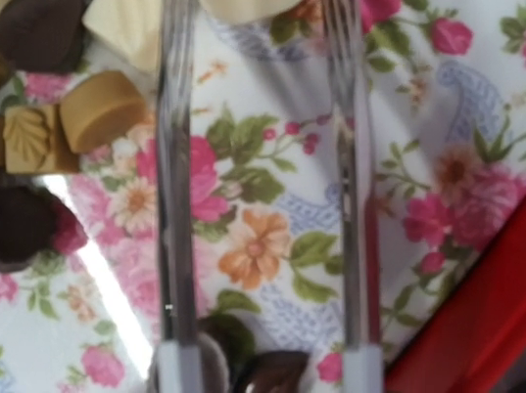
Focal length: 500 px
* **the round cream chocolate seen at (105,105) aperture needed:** 2.5 cm
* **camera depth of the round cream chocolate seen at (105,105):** 13.7 cm
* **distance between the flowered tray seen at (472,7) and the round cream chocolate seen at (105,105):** 11.4 cm
